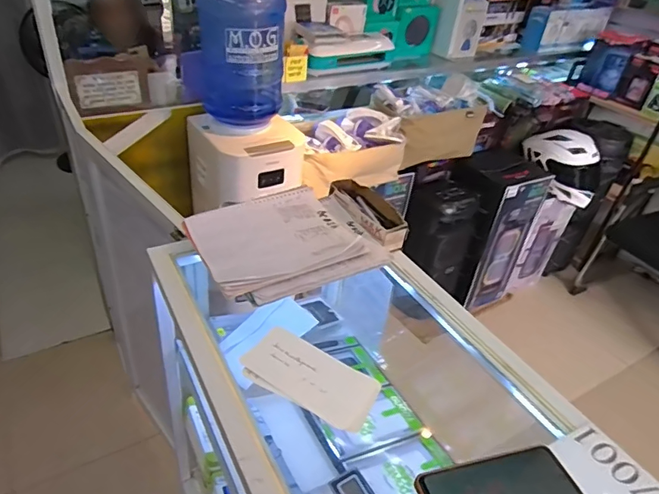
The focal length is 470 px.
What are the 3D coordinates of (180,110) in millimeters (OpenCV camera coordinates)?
(-506, -460, 1548)

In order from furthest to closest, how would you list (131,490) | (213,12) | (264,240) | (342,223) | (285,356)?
1. (131,490)
2. (213,12)
3. (342,223)
4. (264,240)
5. (285,356)

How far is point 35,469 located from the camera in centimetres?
153.5

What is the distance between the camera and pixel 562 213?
7.431 ft

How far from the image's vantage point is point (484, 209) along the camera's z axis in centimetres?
205.2

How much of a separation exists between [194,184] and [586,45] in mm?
2117

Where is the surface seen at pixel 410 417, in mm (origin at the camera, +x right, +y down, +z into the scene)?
(145, 314, 894)

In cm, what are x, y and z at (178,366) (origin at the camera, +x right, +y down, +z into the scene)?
(-31.4, 24.7, 95.4)

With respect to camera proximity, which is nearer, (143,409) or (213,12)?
(213,12)

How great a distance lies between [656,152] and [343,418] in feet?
8.273

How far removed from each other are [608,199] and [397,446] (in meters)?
2.088

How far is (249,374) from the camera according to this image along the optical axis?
0.596 metres

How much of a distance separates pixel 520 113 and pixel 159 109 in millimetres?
1569

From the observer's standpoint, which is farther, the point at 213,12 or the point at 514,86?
the point at 514,86

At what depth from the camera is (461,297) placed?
2229 mm

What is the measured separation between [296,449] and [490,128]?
185.8 centimetres

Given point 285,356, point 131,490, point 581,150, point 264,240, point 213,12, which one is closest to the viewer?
point 285,356

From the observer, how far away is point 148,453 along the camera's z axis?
1650 mm

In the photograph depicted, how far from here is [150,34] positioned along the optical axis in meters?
2.269

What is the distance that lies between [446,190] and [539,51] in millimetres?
999

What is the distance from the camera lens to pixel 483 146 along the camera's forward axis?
2.204m

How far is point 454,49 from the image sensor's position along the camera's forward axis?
7.290ft

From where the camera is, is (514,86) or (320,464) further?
(514,86)
